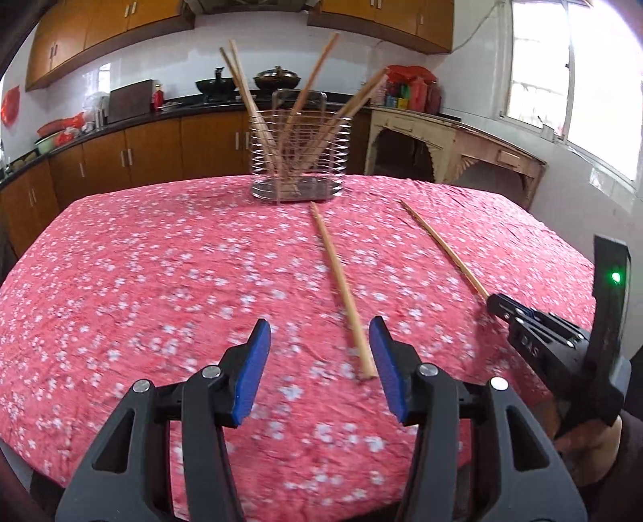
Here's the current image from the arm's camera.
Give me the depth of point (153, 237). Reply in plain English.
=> Point (153, 237) appears at a camera distance of 24.7 centimeters.
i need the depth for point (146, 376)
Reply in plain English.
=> The distance between the lens and point (146, 376) is 12.0 centimeters.
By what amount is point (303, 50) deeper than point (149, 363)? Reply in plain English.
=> The difference in camera distance, point (303, 50) minus point (149, 363), is 122.9 centimeters.
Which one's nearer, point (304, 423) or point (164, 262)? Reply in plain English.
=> Between point (304, 423) and point (164, 262), the one that comes first in depth is point (304, 423).
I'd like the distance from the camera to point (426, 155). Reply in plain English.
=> The distance between the camera and point (426, 155) comes out to 145.1 centimeters.
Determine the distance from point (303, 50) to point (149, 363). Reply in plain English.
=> Going straight from point (303, 50) to point (149, 363) covers 205.4 centimeters.
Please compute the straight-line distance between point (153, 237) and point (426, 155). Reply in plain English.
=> Measured in 3D, the distance from point (153, 237) to point (426, 155) is 165.1 centimeters.
